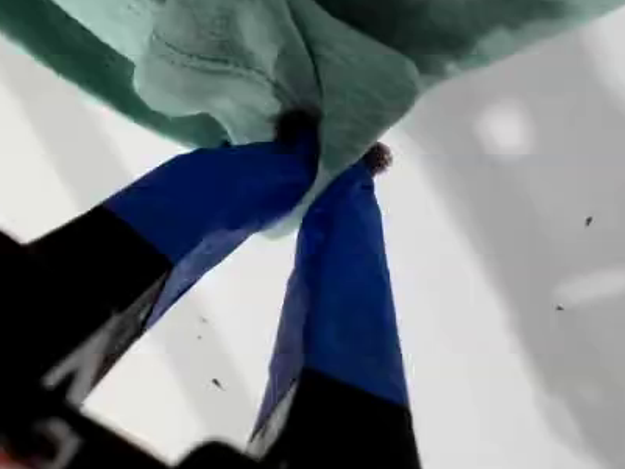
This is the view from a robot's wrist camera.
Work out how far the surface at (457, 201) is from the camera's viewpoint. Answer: 20.2 cm
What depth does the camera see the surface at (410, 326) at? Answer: 23.3 cm
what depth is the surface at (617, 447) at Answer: 22.2 cm
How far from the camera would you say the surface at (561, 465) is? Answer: 23.5 cm
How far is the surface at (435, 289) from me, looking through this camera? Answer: 22.1 cm
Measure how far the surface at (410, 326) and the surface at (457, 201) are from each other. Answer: 4.8 cm
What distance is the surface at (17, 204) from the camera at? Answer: 29.1 cm
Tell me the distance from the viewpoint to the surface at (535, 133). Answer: 18.3 cm
